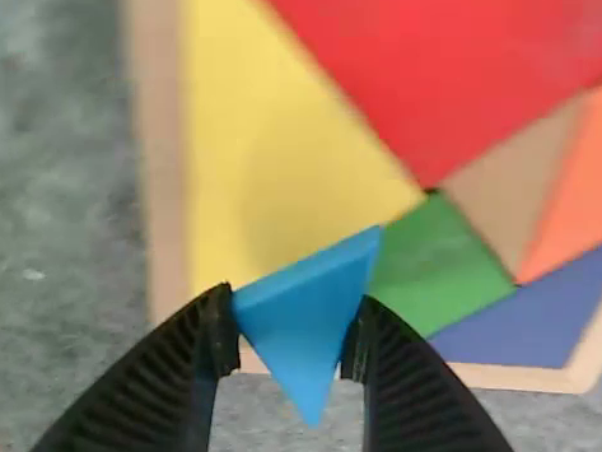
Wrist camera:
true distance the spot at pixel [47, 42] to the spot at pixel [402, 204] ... 8 cm.
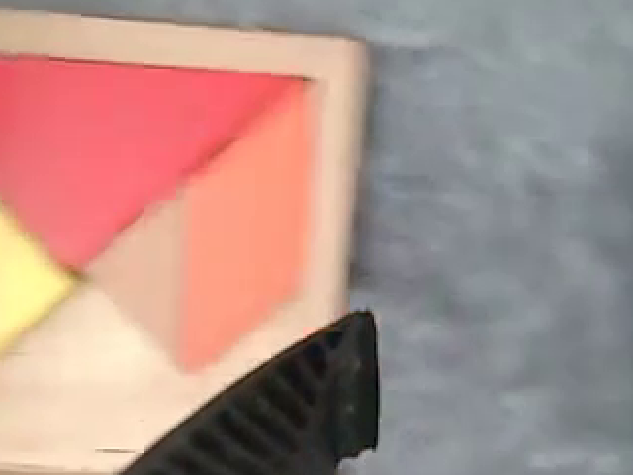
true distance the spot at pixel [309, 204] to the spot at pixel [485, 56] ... 6 cm.
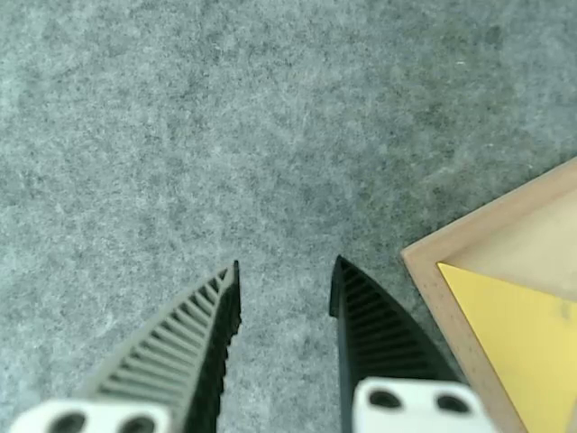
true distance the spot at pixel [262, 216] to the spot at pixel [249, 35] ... 8 cm.
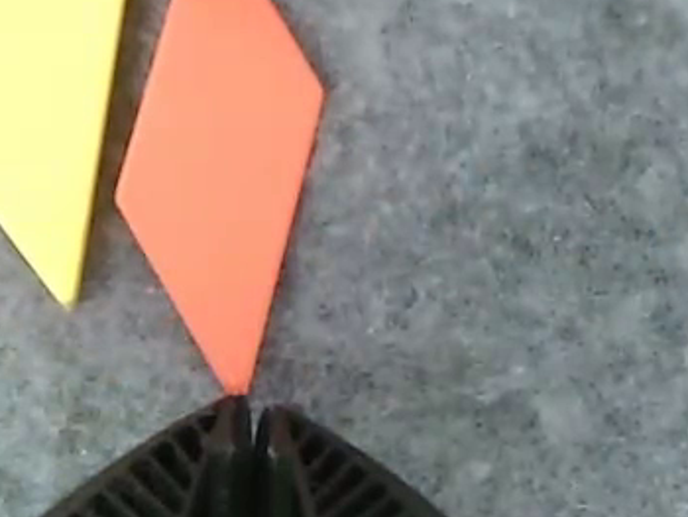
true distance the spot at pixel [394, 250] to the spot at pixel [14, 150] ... 6 cm.
